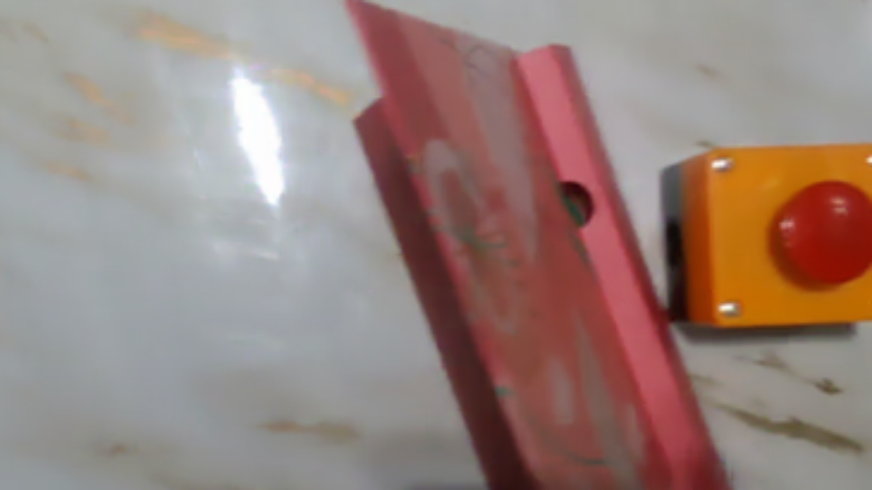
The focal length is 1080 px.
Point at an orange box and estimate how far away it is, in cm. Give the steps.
Position in the image: (789, 206)
Edges: (789, 146), (795, 323)
Apparent size = √((795 - 789)² + (323 - 146)²) = 177 px
Real size ≈ 7.1 cm
Depth = focal length × real size / apparent size = 1080 × 7.1 / 177 = 43.3 cm
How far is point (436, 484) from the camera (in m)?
0.492
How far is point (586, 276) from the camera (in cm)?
44.9
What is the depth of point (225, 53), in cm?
48.4
